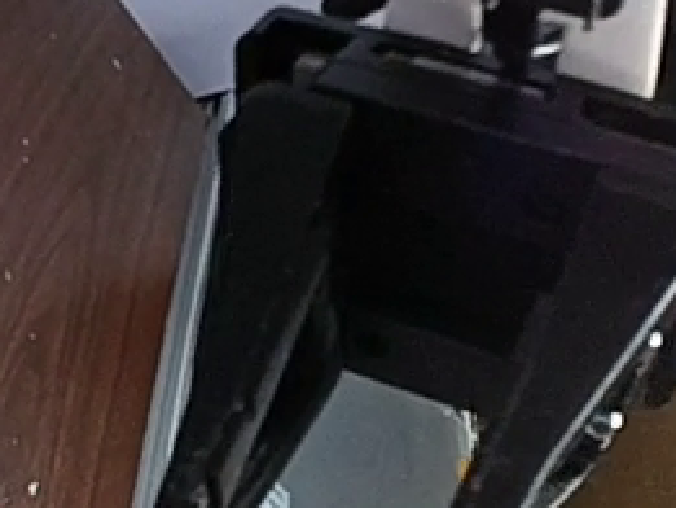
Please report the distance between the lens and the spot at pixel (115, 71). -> I'd estimate 22.9 in.
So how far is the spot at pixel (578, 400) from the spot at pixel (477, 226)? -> Roughly 1.7 in in a straight line.
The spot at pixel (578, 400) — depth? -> About 4.5 in from the camera.
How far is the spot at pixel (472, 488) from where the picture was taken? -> Its depth is about 4.3 in.
